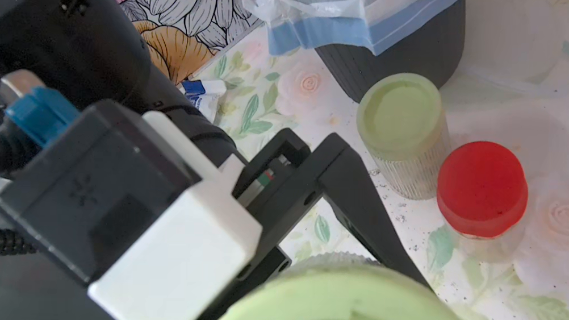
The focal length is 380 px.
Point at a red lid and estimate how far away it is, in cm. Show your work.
Pixel: (482, 195)
Endpoints: (437, 189), (527, 189)
Size in pixels = 527 − 437 = 90 px
Real size ≈ 6.7 cm
Distance = focal length × real size ÷ size in pixels = 380 × 6.7 ÷ 90 = 28.3 cm
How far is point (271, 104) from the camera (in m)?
0.588
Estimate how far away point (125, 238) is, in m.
0.081
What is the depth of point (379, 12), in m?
0.297
